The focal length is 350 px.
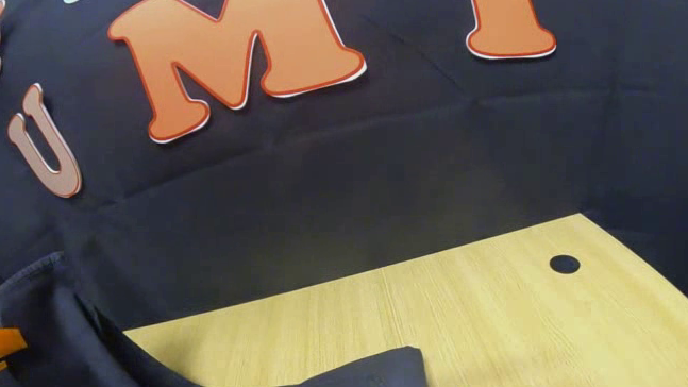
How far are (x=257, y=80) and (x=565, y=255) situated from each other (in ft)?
1.878

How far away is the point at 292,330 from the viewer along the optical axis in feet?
1.701

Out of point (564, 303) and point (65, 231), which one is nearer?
point (564, 303)

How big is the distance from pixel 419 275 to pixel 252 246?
0.305 m

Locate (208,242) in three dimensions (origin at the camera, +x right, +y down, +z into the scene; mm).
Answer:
(-252, 95, 594)

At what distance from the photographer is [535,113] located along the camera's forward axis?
19.13 inches

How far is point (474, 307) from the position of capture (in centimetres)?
43.7

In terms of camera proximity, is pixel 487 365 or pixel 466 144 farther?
pixel 466 144

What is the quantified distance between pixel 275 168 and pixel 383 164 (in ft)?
0.550

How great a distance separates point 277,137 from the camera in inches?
20.08

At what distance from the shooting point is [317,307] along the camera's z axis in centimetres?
55.7

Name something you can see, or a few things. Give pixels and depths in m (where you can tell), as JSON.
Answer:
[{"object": "wooden table", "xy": [576, 353], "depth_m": 0.295}, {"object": "legs", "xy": [98, 374]}]

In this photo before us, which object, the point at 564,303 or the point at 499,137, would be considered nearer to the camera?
the point at 564,303

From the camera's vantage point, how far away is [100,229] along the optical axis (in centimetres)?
58.4

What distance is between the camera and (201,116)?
0.489 metres

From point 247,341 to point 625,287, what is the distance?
63.0 centimetres

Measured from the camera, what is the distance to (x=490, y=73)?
1.517 ft

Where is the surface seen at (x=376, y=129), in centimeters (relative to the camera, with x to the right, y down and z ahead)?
(4.8, -11.2, 50.6)
